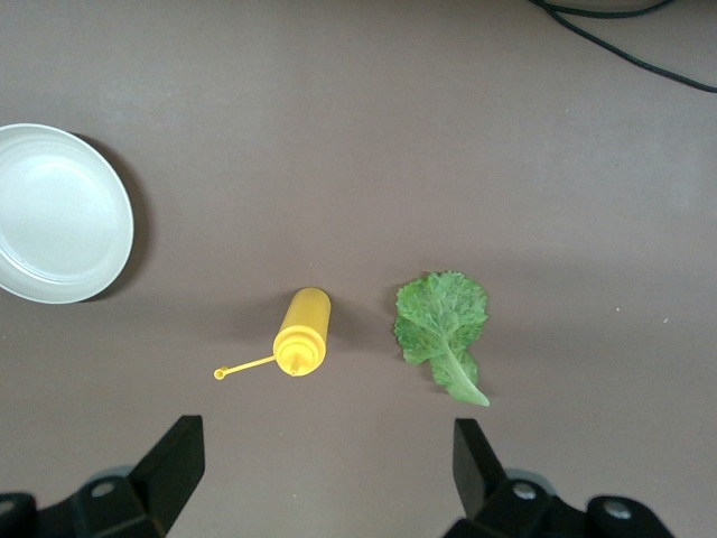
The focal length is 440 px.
The real-world distance between the surface at 607,201 and the surface at 674,72 is approximately 0.150 meters.
The real-world distance between the surface at 242,189 and the surface at 490,500 is approximately 0.450 meters.
The real-world distance between the surface at 475,36 and the surface at 34,138 is approximately 0.494 meters.
The surface at 607,201 lies at roughly 0.498 meters from the camera.
The range from the camera to the surface at 34,138 is 0.473 meters.
The depth of the surface at 490,500 is 0.105 meters.
